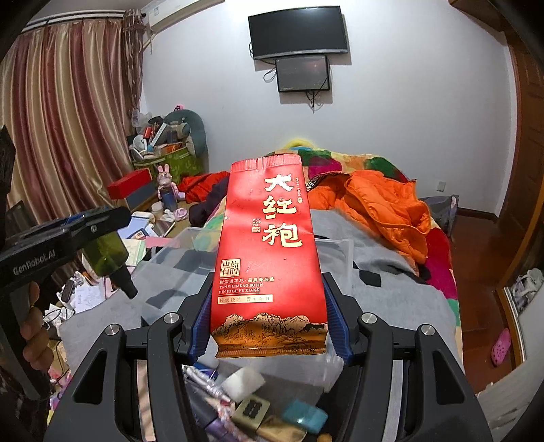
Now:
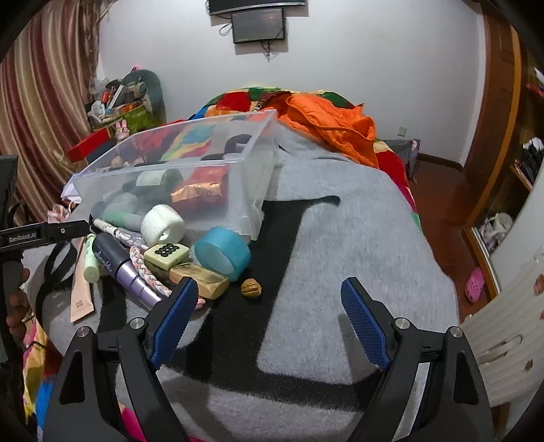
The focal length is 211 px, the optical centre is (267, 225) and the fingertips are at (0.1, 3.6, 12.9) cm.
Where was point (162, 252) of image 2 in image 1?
[249, 413]
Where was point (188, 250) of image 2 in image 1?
[269, 405]
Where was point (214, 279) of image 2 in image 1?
[297, 436]
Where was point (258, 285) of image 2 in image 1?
[331, 440]
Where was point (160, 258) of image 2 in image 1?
[249, 420]
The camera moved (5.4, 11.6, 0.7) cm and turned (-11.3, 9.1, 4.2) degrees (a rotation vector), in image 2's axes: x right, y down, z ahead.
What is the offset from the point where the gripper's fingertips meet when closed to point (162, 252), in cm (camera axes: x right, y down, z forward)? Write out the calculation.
In image 1: (249, 413)
Lens distortion: too large to triangulate
Depth by eye ~ 14.8 cm
Right of the camera ~ -8.2 cm
Down from the camera ~ 2.1 cm
Offset = (right, down, depth) - fingertips = (-8.2, 2.1, 14.8) - (0.1, 3.6, 12.9) = (-8.3, -1.5, 1.9) cm
If I closed now, would that point be between the fingertips? no
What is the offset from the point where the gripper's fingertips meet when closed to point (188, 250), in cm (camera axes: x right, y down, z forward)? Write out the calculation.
In image 1: (269, 405)
Lens distortion: too large to triangulate
Depth by eye ~ 16.4 cm
Right of the camera ~ -6.5 cm
Down from the camera ~ 2.0 cm
Offset = (right, down, depth) - fingertips = (-6.5, 2.0, 16.4) - (0.1, 3.6, 12.9) = (-6.6, -1.6, 3.5) cm
If I closed now, would that point be between the fingertips? no
